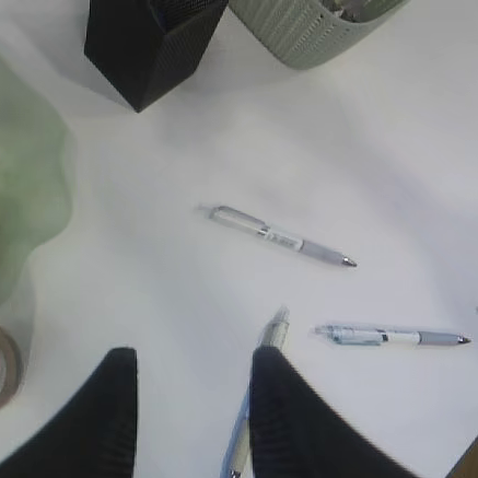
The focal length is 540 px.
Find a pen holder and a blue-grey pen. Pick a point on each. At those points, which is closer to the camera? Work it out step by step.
Pen holder: at (147, 44), depth: about 38.6 cm
Blue-grey pen: at (224, 216), depth: about 45.8 cm
Compare the depths: 38.6 < 45.8
Answer: pen holder
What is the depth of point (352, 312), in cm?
47.0
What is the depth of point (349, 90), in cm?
53.2
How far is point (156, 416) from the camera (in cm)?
40.6
